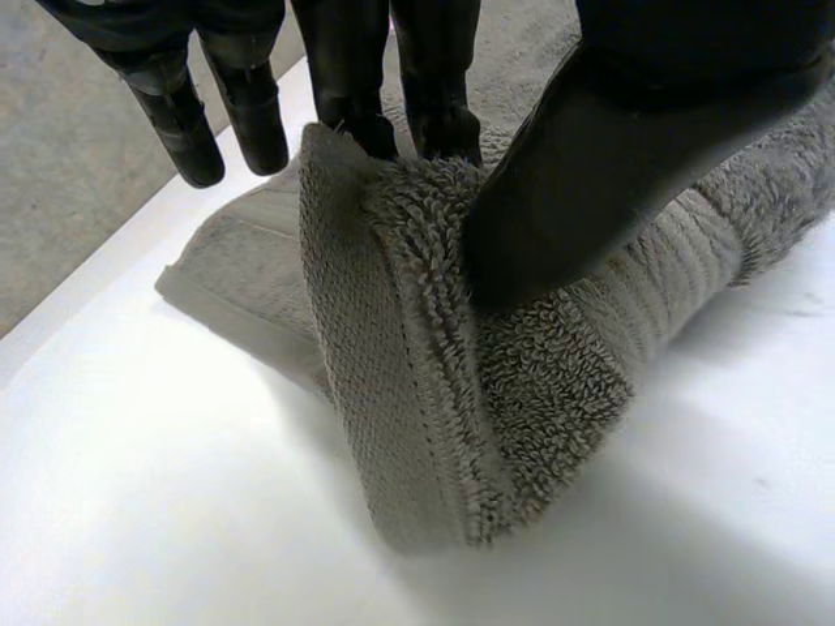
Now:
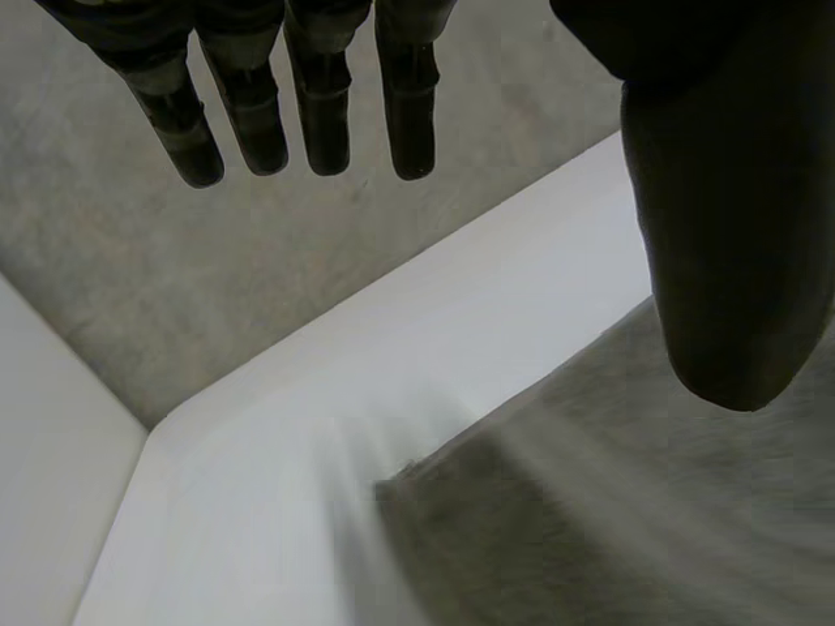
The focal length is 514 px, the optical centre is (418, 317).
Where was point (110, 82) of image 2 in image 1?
out of view
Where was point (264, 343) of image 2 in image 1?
[66, 267]
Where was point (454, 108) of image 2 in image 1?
out of view
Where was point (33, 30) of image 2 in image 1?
out of view
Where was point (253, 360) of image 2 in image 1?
[59, 289]
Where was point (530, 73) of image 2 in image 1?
out of view
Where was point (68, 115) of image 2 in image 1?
out of view
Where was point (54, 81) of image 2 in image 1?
out of view
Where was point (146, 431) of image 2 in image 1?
out of view
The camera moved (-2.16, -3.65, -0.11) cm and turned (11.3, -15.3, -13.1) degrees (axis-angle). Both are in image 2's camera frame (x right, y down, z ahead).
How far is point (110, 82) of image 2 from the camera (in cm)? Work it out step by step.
Match in image 1: out of view, so can't triangulate
Depth by eye: about 51.0 cm
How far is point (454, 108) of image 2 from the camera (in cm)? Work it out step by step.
Match in image 1: out of view, so can't triangulate
Depth by eye: about 61.6 cm
